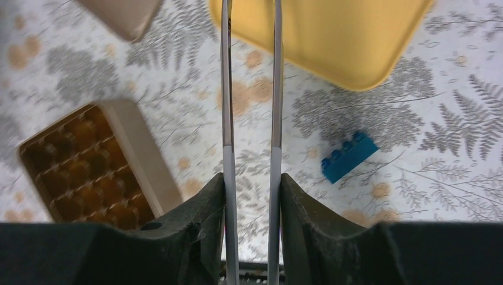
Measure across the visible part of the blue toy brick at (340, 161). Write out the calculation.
True span ~ 6.2 cm
Edges: (324, 175), (369, 139)
Span in pixels = sqrt((369 - 324)**2 + (175 - 139)**2) = 58 px
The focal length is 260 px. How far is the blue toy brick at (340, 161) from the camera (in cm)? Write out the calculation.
Distance from the camera = focal length * true span / span in pixels = 260 * 6.2 / 58 = 27.8 cm
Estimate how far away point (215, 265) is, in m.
0.105
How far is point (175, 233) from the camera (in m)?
0.060
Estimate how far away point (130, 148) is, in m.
0.322
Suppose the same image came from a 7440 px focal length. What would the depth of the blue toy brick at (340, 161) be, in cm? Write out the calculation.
Distance from the camera = focal length * true span / span in pixels = 7440 * 6.2 / 58 = 795.3 cm
